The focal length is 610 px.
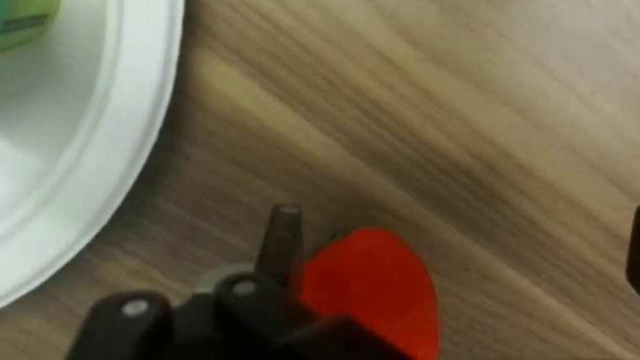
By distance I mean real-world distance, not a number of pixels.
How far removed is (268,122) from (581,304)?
126 mm

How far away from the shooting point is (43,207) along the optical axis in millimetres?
184

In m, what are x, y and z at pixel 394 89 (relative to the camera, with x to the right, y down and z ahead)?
(0.024, -0.029, 0.192)

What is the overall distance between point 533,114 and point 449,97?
0.03 m

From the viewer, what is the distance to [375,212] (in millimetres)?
204

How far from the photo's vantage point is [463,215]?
20.4cm

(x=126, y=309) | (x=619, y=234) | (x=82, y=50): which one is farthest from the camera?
(x=619, y=234)

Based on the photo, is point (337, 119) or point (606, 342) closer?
point (337, 119)

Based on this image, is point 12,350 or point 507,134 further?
point 12,350

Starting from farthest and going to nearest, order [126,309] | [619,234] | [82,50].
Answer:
[619,234], [82,50], [126,309]

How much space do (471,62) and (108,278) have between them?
139 mm

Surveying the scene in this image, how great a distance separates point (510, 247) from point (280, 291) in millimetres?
117

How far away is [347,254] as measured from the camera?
7.05 inches

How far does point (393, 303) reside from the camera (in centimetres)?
17.0

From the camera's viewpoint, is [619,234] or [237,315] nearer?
[237,315]

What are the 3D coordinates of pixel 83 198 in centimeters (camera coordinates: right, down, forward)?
(-6.8, 0.5, 18.2)

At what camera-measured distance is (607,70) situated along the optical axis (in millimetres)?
190

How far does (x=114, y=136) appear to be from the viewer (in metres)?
0.18

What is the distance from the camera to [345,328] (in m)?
0.10

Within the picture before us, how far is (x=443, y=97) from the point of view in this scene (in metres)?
0.19

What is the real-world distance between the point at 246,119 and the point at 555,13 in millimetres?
102

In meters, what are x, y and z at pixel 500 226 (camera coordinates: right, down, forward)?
(0.061, 0.016, 0.205)

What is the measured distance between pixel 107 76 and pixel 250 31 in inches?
1.71
